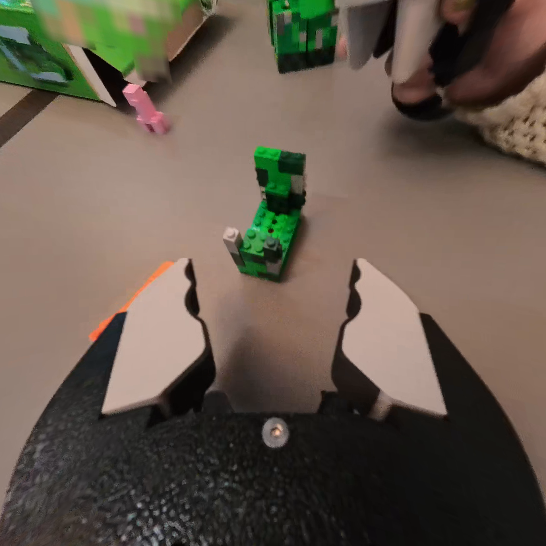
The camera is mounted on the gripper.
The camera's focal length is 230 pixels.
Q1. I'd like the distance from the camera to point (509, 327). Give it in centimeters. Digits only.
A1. 14.6

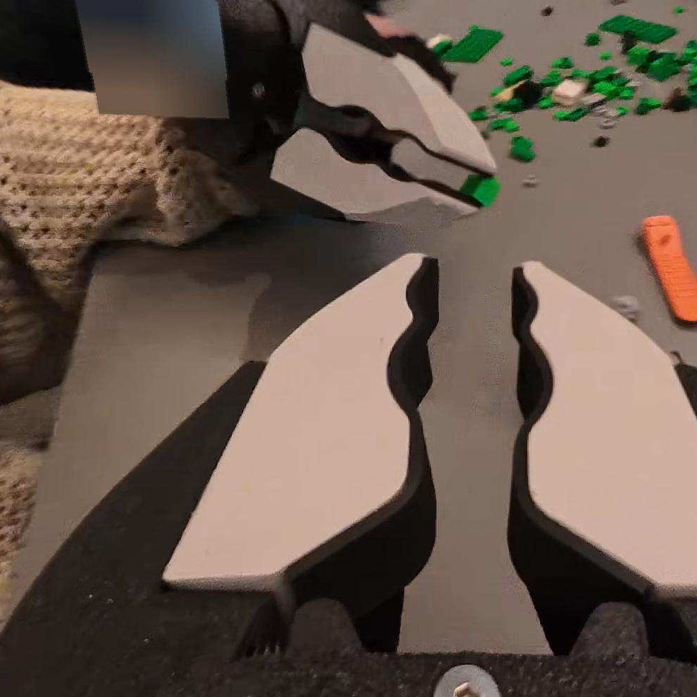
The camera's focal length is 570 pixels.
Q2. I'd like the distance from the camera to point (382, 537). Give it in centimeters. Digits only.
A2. 7.1

